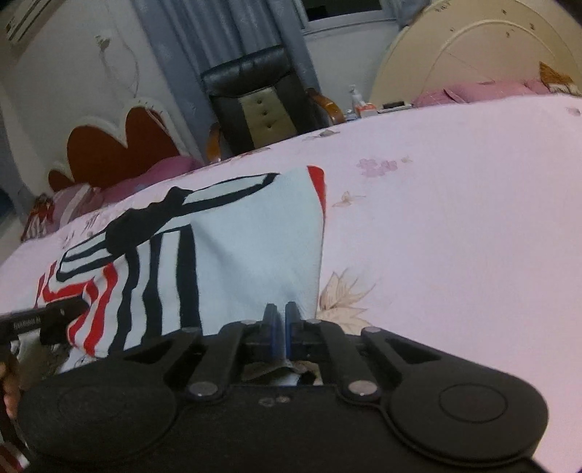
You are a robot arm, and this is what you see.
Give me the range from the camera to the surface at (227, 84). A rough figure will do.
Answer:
1083 millimeters
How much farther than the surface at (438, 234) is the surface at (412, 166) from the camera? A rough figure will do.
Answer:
65 millimeters
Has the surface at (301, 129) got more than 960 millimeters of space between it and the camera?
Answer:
Yes
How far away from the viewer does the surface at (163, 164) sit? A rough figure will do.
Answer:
1511 millimeters
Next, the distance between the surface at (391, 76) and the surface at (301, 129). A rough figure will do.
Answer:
624 millimeters
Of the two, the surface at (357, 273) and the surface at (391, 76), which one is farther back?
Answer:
The surface at (391, 76)
